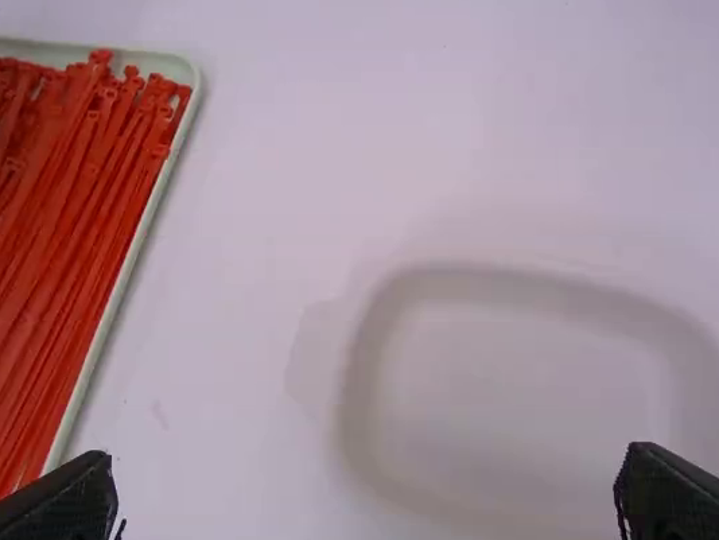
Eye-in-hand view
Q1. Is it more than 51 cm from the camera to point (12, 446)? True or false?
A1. False.

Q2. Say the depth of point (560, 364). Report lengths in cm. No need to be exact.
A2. Roughly 29 cm.

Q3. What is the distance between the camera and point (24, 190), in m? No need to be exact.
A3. Roughly 0.37 m.

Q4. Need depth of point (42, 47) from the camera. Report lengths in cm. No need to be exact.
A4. Roughly 43 cm.

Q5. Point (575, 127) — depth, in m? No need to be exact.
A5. Roughly 0.34 m.

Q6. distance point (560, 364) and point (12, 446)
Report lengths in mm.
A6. Roughly 319 mm.

